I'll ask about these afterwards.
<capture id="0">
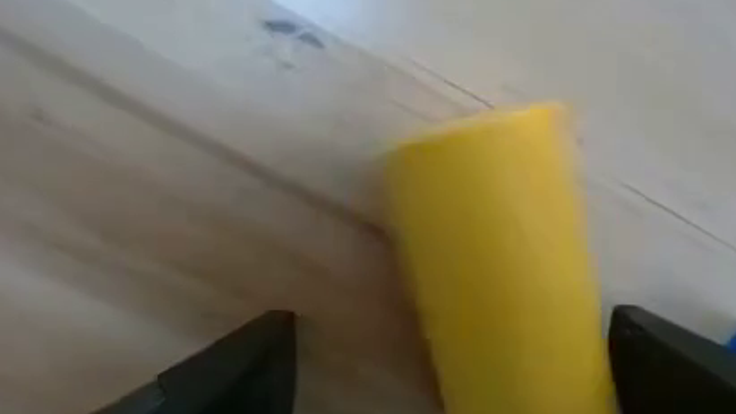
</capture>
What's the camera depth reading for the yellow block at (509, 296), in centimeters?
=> It's roughly 8.8 centimetres from the lens.
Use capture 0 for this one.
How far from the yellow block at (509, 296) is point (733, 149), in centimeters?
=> About 7.0 centimetres.
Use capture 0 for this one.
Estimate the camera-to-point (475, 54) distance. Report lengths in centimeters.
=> Looks like 11.1 centimetres.
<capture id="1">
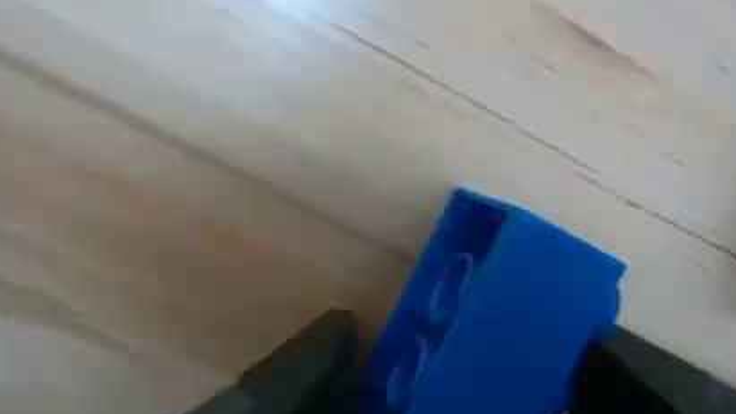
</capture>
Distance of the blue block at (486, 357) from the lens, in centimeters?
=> Around 8.0 centimetres.
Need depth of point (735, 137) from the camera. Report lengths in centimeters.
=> Somewhere near 12.0 centimetres.
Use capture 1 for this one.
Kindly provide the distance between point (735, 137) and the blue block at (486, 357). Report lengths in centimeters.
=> The distance is about 8.2 centimetres.
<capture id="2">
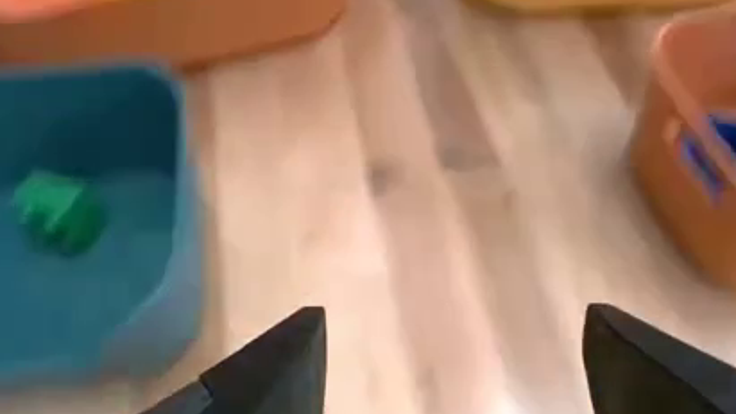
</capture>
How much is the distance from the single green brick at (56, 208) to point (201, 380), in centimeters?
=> Approximately 26.5 centimetres.
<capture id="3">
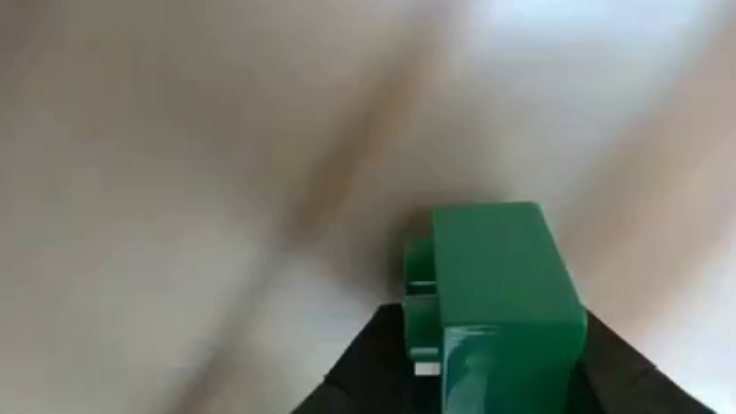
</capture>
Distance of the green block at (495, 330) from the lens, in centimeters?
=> Estimated at 7.4 centimetres.
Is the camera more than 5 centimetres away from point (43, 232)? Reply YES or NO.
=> YES
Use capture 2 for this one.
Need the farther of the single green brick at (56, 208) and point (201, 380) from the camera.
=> The single green brick at (56, 208) is the farther one.
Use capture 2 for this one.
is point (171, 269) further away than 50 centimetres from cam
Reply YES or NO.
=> NO
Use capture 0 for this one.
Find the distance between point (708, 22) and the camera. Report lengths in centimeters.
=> It's roughly 11.7 centimetres from the lens.
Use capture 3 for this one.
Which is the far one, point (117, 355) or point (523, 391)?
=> Point (117, 355), it's more distant.
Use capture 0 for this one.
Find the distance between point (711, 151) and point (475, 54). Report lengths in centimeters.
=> Looks like 5.6 centimetres.
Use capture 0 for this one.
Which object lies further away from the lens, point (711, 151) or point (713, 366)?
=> Point (711, 151) is further away.
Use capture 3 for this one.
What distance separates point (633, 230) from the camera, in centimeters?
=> About 12.0 centimetres.
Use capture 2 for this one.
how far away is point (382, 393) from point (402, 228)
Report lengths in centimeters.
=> Around 9.5 centimetres.
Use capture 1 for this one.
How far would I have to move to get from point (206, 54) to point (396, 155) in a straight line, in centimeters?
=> I get 3.8 centimetres.
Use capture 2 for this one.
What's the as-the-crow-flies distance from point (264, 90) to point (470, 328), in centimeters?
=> Roughly 21.0 centimetres in a straight line.
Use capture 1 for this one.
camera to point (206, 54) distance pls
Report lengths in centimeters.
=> That's 10.4 centimetres.
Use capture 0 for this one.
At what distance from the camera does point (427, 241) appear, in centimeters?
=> Somewhere near 9.2 centimetres.
